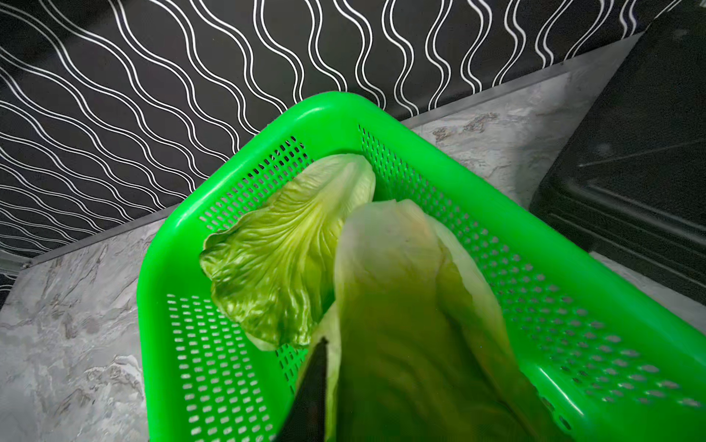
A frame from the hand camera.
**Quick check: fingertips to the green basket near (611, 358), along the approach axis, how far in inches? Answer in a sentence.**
Moving straight along its axis, the tool tip reaches the level of the green basket near (611, 358) after 0.9 inches.

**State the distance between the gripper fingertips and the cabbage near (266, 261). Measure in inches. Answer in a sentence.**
The distance separating the cabbage near (266, 261) from the fingertips is 4.0 inches.

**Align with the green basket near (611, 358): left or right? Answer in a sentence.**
In this image, the green basket near (611, 358) sits on the gripper's right.

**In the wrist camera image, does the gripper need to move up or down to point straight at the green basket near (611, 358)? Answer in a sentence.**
Pointing the TCP at the green basket near (611, 358) means moving it in the image down.

